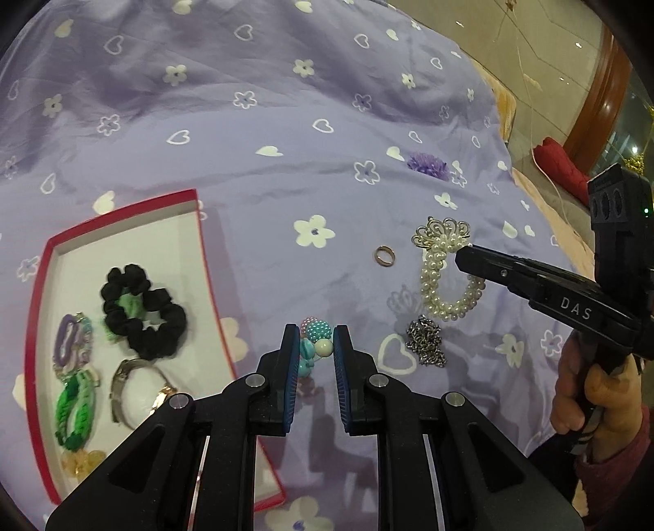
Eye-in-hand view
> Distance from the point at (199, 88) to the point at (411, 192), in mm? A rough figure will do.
398
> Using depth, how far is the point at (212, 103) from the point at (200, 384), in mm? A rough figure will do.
417
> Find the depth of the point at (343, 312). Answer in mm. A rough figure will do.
215
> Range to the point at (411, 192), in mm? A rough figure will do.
350
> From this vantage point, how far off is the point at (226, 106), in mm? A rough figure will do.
348
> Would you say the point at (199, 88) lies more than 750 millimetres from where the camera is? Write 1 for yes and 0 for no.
0
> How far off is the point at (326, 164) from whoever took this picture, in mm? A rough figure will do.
331
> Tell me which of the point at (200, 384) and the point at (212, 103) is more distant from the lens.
point at (212, 103)
